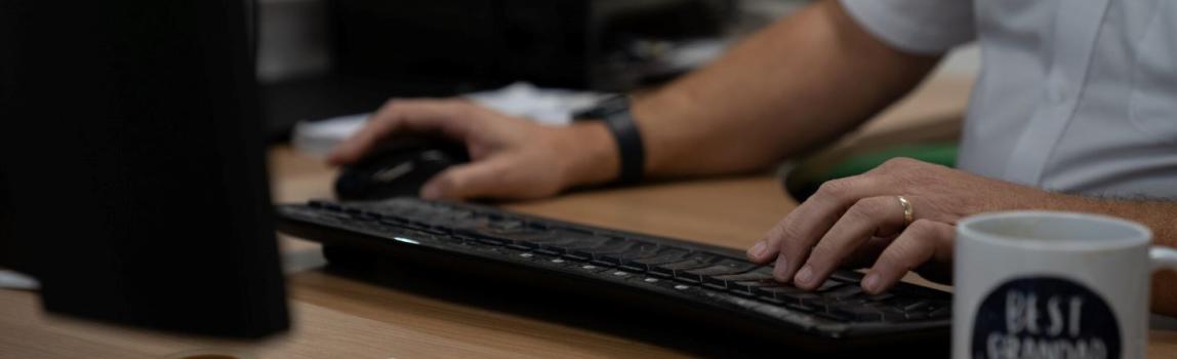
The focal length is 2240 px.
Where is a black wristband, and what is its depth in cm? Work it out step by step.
Pixel: (627, 145)
Opposite edges: (619, 111), (635, 182)
Apparent span = √((635 − 619)² + (182 − 111)²) = 73 px
Real span ≈ 4.8 cm
Distance from the camera = focal length × real span / apparent span = 2240 × 4.8 / 73 = 147.3 cm
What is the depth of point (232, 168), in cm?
92.7
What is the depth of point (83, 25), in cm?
94.5
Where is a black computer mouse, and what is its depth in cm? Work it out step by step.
Pixel: (398, 167)
Opposite edges: (335, 189), (465, 146)
Apparent span = √((465 − 335)² + (189 − 146)²) = 137 px
Real span ≈ 8.7 cm
Distance from the camera = focal length × real span / apparent span = 2240 × 8.7 / 137 = 142.2 cm
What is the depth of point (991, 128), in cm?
137.5
